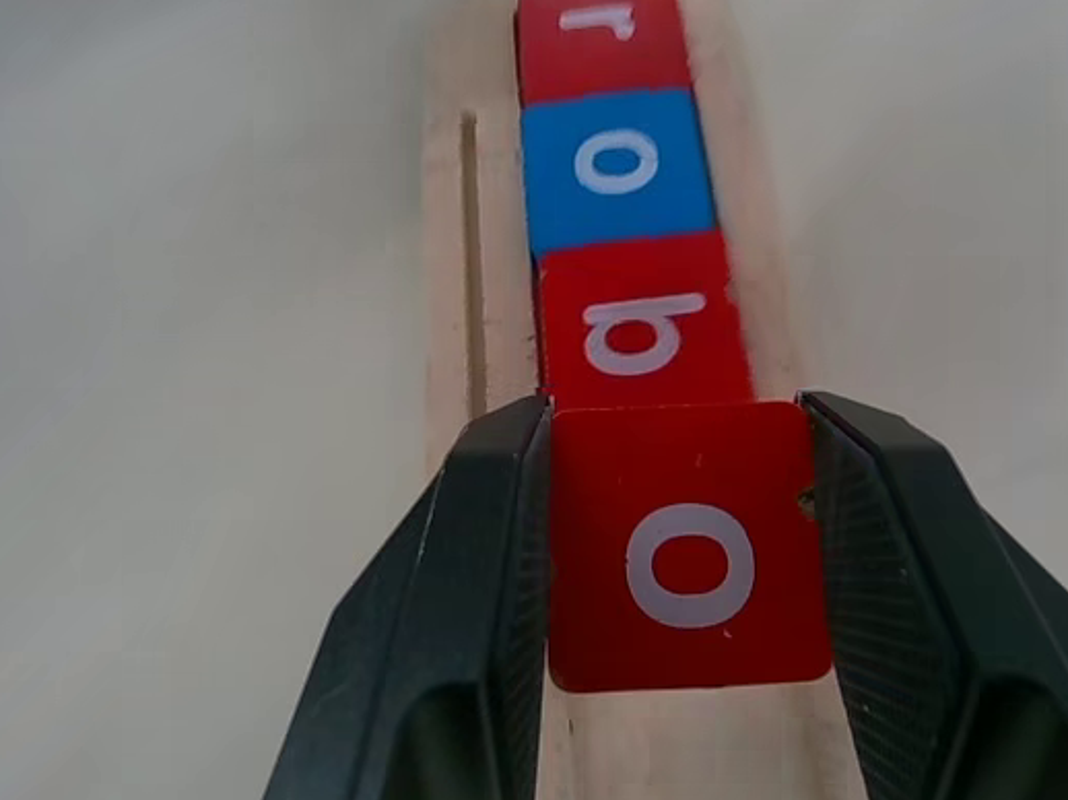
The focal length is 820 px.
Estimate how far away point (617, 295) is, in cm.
13.7
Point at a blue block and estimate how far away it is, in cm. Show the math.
Location: (615, 159)
Endpoints: (527, 182), (704, 154)
Apparent size = √((704 - 527)² + (182 - 154)²) = 179 px
Real size ≈ 3.3 cm
Depth = focal length · real size / apparent size = 820 · 3.3 / 179 = 15.1 cm
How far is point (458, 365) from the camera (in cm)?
14.2
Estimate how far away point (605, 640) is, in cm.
9.2
